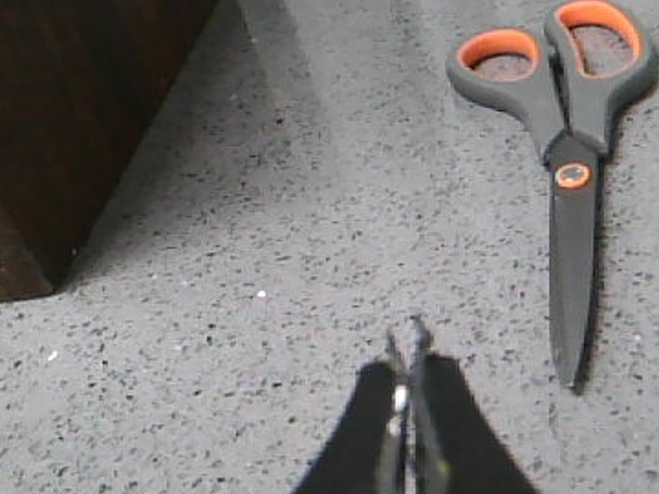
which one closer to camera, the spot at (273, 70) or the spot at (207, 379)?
The spot at (207, 379).
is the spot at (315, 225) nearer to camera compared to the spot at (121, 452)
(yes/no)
No.
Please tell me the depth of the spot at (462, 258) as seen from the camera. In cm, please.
27.5 cm.
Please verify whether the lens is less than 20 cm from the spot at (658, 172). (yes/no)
No.
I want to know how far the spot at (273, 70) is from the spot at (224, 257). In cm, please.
12.8 cm.
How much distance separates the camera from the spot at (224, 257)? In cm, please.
30.8 cm.
